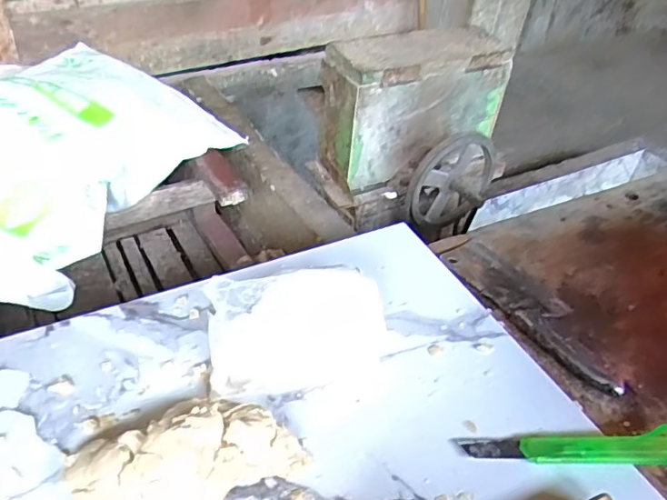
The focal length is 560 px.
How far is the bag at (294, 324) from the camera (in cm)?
52.5
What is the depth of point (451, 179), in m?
1.014
